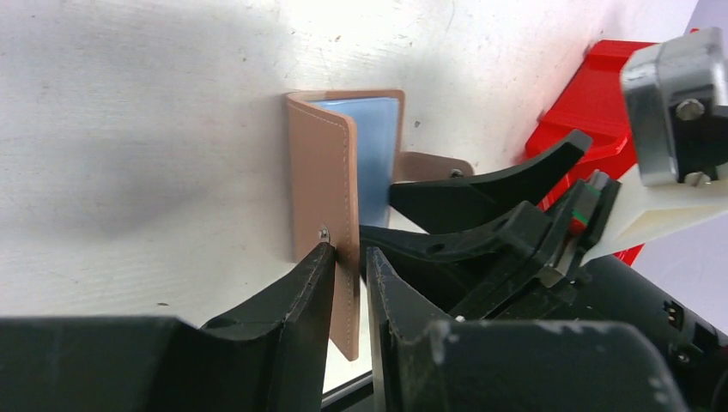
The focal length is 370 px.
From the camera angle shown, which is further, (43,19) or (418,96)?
(418,96)

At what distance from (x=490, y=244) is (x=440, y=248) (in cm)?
3.2

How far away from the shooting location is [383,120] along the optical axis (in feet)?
0.720

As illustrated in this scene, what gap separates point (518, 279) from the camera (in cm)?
13.0

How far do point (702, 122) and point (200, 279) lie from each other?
21.0 centimetres

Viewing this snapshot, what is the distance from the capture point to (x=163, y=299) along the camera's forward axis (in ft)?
0.600

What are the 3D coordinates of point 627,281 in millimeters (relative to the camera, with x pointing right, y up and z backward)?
(111, -30, -154)

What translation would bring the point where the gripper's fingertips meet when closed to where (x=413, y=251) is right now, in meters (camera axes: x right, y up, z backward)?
(0.028, -0.002, -0.018)

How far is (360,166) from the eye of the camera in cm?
21.7

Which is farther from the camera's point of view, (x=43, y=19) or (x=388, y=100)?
(x=388, y=100)

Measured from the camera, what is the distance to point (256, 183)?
0.193 metres

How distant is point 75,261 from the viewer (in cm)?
15.2

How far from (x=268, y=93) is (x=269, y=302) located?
0.402 feet

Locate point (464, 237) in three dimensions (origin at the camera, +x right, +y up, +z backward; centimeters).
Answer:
(4.1, -1.1, -15.1)

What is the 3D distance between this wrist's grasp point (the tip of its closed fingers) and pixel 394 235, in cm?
4.1

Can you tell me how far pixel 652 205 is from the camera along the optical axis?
0.119 metres

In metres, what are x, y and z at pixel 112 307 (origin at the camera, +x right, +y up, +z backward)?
(-0.114, -0.044, -0.168)

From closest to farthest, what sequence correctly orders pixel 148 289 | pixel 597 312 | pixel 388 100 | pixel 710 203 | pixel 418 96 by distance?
pixel 710 203, pixel 597 312, pixel 148 289, pixel 388 100, pixel 418 96

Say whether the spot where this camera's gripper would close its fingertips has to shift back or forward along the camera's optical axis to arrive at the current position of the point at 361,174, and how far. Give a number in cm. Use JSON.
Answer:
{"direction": "forward", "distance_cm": 7.0}

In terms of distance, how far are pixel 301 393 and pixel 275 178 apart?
0.137 m

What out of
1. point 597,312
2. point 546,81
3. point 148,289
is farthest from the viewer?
point 546,81

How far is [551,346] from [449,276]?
0.439 ft

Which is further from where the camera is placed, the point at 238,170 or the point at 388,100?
the point at 388,100

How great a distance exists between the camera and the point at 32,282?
0.145m

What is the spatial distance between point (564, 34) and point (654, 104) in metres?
0.281

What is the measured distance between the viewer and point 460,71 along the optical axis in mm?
263

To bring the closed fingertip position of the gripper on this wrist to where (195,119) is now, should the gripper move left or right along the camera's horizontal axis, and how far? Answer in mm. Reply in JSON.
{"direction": "left", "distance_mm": 68}
